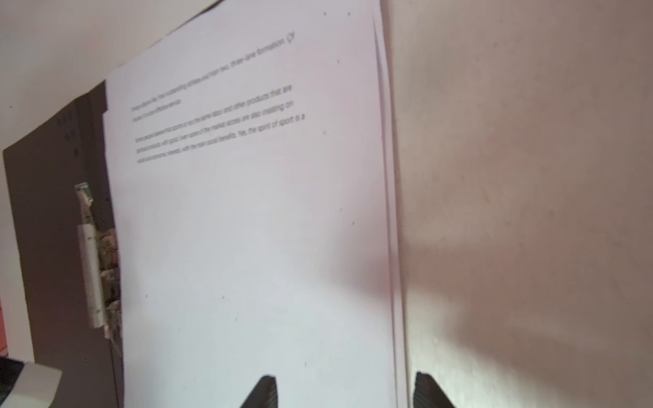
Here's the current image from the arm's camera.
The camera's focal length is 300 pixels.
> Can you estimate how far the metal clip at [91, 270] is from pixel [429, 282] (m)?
about 0.243 m
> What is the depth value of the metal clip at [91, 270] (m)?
about 0.226 m
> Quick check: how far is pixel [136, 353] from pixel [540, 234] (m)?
about 0.281 m
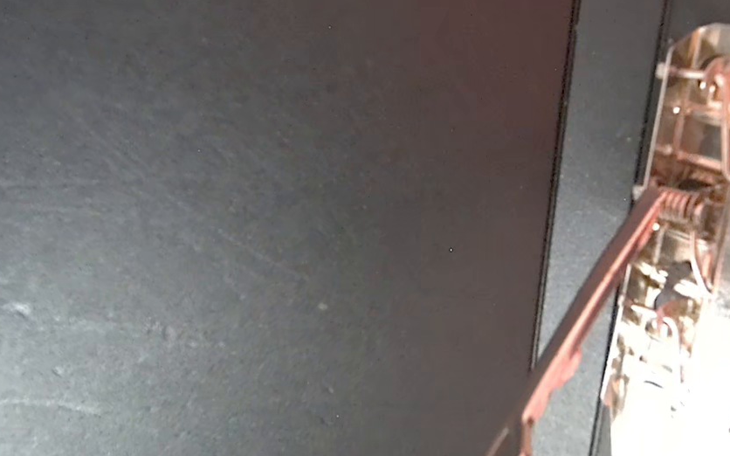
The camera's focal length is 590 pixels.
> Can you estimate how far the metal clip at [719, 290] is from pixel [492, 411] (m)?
about 0.079 m
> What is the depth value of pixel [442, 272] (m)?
about 0.153 m
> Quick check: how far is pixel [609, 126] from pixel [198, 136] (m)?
about 0.089 m
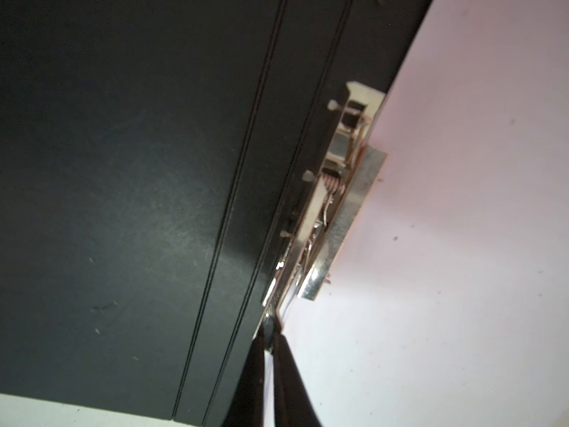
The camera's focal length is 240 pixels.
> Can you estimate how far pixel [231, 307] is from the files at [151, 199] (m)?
about 0.061 m
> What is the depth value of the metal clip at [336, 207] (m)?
about 0.096 m
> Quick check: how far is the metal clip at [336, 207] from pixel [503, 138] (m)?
about 0.068 m
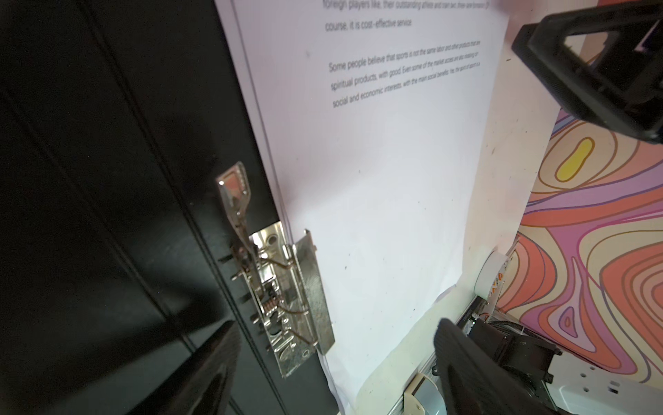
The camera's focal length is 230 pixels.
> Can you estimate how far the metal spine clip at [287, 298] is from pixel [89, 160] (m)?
about 0.091 m
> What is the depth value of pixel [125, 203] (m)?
about 0.068 m
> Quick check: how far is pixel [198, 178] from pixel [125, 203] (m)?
about 0.020 m
